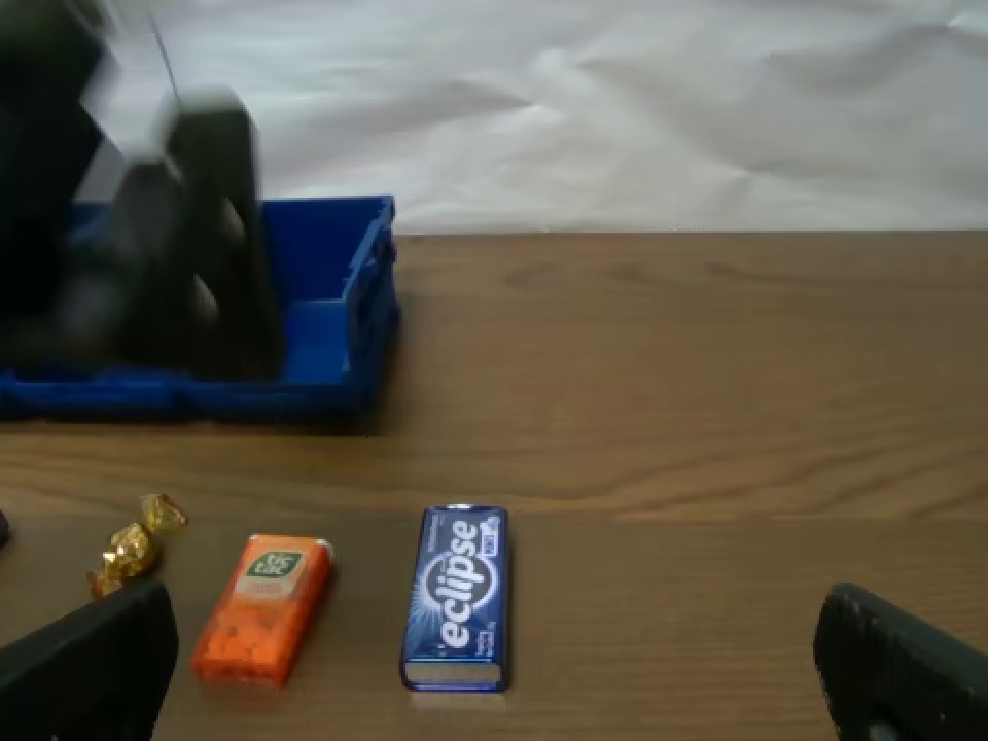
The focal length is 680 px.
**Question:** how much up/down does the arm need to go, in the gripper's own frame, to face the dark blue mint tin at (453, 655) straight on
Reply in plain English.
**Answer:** Around 13.4 centimetres down, I think.

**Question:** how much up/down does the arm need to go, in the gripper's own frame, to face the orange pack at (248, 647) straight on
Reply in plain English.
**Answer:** Around 14.2 centimetres down, I think.

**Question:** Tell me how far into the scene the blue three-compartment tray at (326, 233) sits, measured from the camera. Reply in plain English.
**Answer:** Looks like 48.3 centimetres.

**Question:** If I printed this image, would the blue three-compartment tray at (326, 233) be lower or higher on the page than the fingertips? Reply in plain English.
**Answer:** The blue three-compartment tray at (326, 233) is higher in the image.

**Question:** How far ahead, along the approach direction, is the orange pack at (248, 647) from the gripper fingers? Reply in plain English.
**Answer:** 10.4 centimetres in the pointing direction.

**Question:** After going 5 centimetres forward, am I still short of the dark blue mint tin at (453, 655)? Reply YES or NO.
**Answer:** YES

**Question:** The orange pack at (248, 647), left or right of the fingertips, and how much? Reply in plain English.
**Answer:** Best guess: 10.1 centimetres left.

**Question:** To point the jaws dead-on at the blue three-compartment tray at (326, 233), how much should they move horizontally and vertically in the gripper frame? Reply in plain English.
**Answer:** Move 13.4 centimetres left and 6.5 centimetres down.

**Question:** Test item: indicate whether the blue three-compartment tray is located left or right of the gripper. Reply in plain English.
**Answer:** Left, no doubt.

